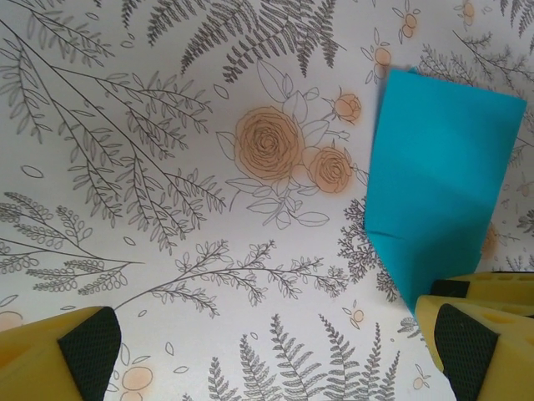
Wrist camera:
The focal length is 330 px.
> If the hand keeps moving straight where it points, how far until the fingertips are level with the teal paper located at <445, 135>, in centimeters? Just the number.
14.6
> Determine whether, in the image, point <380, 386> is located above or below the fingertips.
Below.
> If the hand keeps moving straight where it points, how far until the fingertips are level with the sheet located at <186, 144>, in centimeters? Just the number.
8.4
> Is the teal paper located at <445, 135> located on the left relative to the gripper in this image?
No.
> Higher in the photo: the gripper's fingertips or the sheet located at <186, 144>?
The sheet located at <186, 144>.
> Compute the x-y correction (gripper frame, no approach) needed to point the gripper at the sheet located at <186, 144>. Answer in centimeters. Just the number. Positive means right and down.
-4.2, -2.8
